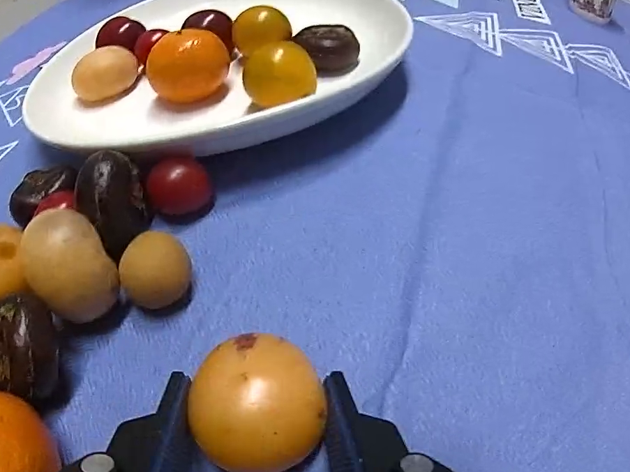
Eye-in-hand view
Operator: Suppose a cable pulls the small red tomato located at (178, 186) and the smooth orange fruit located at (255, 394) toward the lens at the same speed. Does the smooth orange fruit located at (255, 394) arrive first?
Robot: yes
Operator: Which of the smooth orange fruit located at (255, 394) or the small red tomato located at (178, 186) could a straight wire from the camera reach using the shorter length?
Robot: the smooth orange fruit
